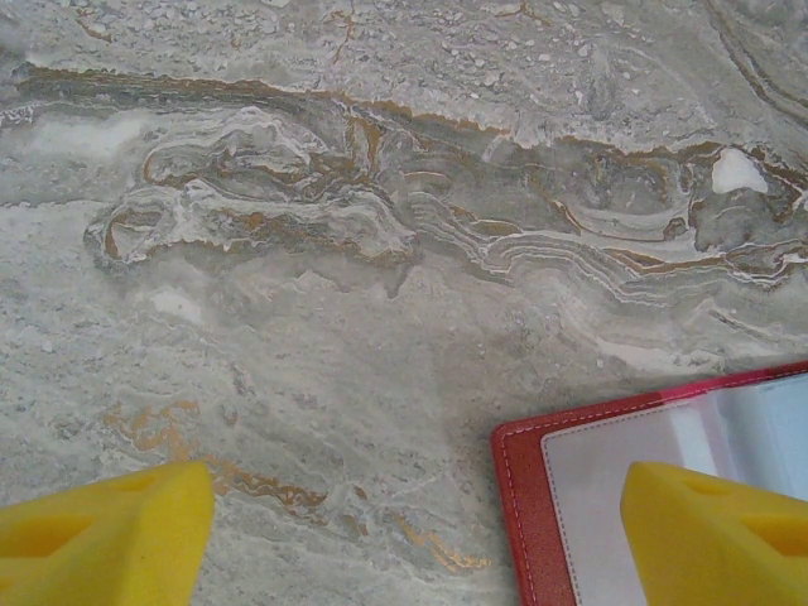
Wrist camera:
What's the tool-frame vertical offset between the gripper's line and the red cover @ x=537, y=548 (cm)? down by 6.3 cm
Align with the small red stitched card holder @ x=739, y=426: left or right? right
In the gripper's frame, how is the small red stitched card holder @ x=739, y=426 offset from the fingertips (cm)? right by 10.2 cm; down by 3.0 cm; forward by 5.6 cm
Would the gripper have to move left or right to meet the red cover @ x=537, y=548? right
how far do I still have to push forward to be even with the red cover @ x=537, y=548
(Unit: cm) roughly 3.7 cm
